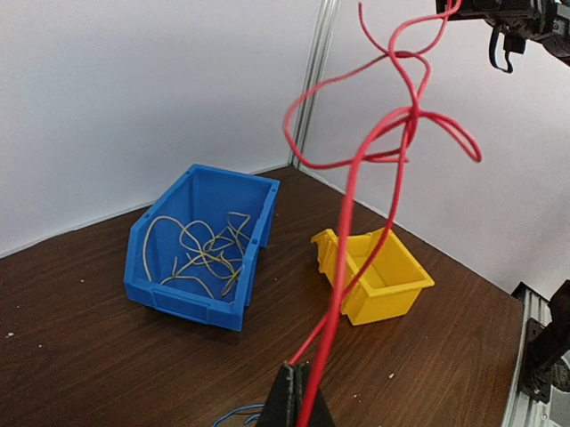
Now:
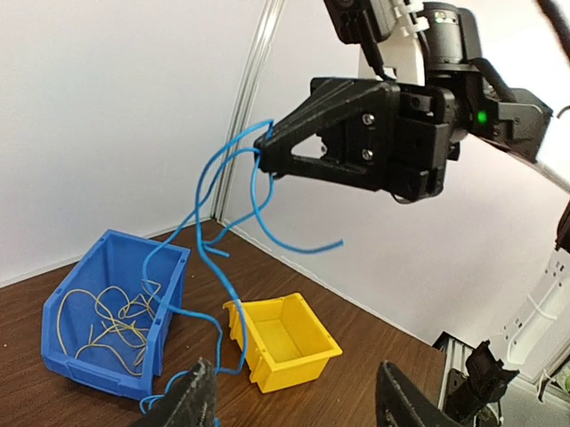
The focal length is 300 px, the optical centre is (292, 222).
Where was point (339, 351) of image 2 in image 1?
[431, 282]
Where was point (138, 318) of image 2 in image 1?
[225, 250]
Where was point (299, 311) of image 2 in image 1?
[389, 245]
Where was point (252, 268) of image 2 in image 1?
[335, 209]
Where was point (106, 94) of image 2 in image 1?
[186, 38]
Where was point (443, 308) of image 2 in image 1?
[522, 256]
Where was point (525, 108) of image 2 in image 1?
out of view
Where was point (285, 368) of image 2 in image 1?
[382, 294]
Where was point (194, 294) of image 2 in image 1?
[280, 231]
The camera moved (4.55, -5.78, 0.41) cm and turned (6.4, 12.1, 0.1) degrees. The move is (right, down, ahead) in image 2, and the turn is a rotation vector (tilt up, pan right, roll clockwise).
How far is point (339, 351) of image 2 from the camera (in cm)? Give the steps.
Match in image 1: (431, 282)
Lens distortion: too large to triangulate
Depth by eye ≈ 40.7 cm
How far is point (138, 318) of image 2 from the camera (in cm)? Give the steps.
Match in image 1: (225, 250)
Lens distortion: too large to triangulate
Depth by eye ≈ 43.3 cm
